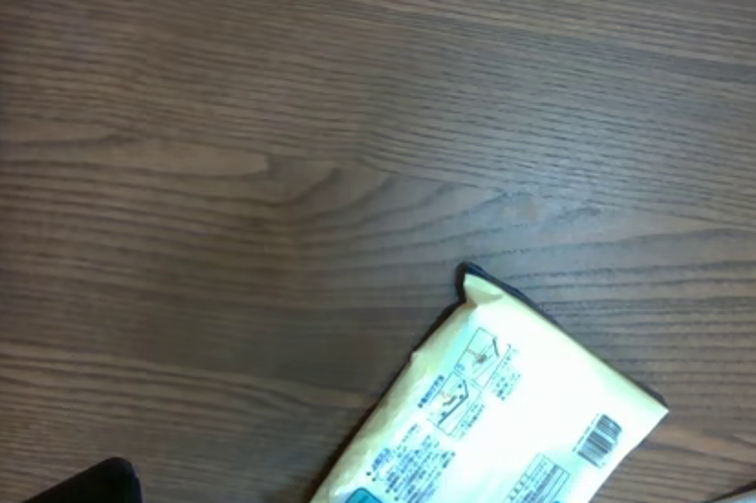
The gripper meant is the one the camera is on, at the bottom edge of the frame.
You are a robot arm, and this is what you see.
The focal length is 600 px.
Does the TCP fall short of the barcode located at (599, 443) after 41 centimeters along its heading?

no

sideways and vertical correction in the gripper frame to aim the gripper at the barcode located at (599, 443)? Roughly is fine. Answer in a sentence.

Move 8 centimeters to the right and 14 centimeters down.

